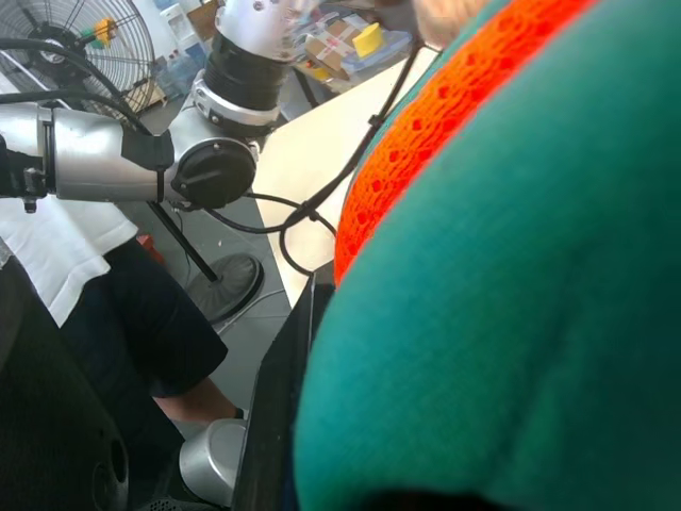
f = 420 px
Between the spot at column 104, row 129 and the spot at column 466, row 412, the object deeper in the scene is the spot at column 104, row 129.
Of the two, the spot at column 371, row 273 and the spot at column 178, row 452, the farther is the spot at column 178, row 452.
Measured from the camera, the spot at column 280, row 421 is 7 cm away.
Along the camera's viewing axis, the spot at column 318, row 471 is 6 cm out.
The distance from the spot at column 466, row 412 to the spot at column 580, row 247 is 3 cm.
Between the spot at column 318, row 471 and the spot at column 371, row 273, the distance is 3 cm.
From where the picture was taken, the spot at column 580, row 247 is about 6 cm away.
